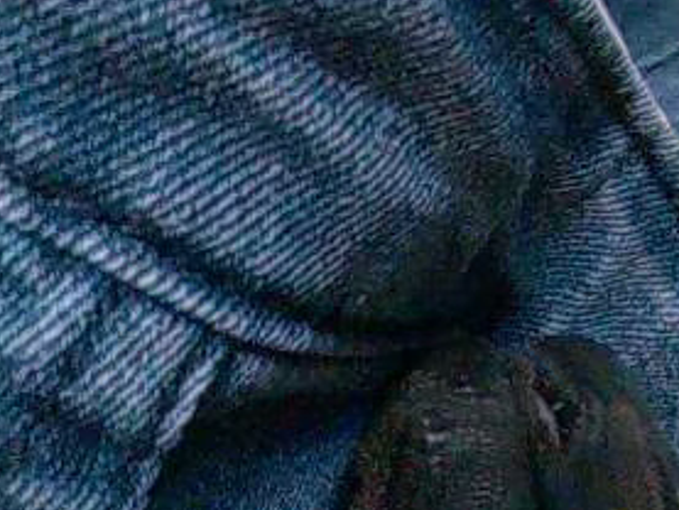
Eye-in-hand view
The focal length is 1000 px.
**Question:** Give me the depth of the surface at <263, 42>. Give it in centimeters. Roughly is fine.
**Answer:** approx. 7 centimeters

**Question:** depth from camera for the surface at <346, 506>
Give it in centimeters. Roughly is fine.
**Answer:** approx. 8 centimeters

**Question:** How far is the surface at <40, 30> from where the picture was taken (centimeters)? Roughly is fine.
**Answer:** approx. 7 centimeters

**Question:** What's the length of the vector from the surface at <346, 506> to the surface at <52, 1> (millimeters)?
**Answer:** approx. 43 millimeters

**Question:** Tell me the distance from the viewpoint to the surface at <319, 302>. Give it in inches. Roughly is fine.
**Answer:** approx. 3 inches

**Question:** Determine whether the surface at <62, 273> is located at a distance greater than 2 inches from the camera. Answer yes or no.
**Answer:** yes

